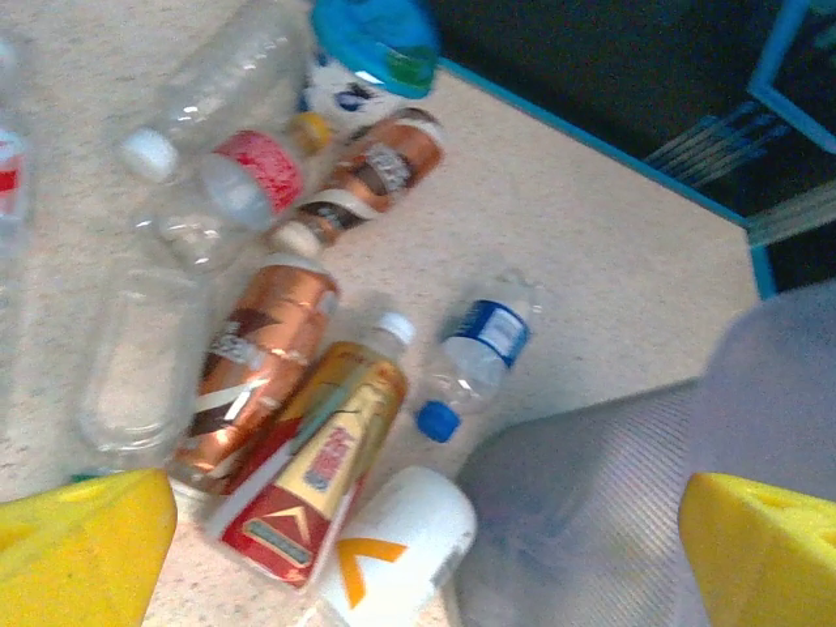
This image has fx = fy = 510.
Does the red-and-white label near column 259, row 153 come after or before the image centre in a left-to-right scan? before
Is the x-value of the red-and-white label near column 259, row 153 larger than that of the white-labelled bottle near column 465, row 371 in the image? no
